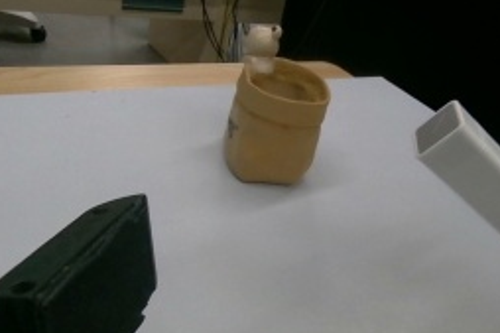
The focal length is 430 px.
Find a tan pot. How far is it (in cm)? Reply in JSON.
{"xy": [276, 127], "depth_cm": 29.7}
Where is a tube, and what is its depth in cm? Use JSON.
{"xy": [477, 170], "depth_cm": 14.5}
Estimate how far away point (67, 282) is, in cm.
6.3
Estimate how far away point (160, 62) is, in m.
1.89
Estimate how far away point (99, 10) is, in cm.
129.5
